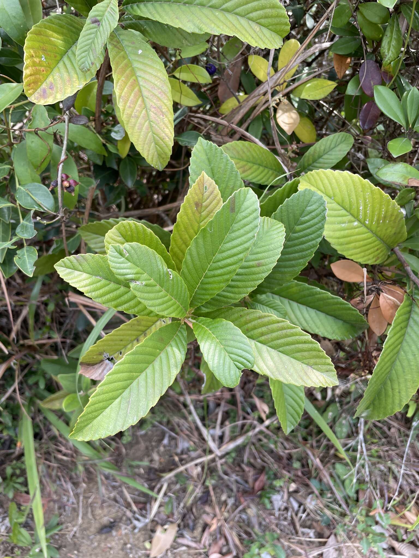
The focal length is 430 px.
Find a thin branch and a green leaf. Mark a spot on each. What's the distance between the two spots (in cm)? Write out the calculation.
Thin branch: at (60, 181), depth ≈ 40.4 cm
Green leaf: at (142, 96), depth ≈ 34.0 cm
Gap across the image ≈ 10.1 cm
Depth gap = 40.4 - 34.0 = 6.4 cm
Straight-line distance = √(gap across the image² + depth gap²) = √(10.1² + 6.4²) = 12.0 cm
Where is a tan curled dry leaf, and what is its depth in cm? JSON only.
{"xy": [349, 271], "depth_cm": 42.6}
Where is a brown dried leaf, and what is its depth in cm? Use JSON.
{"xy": [230, 80], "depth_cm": 49.3}
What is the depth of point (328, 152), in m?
0.426
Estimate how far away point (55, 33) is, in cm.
32.8
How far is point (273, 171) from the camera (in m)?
0.434
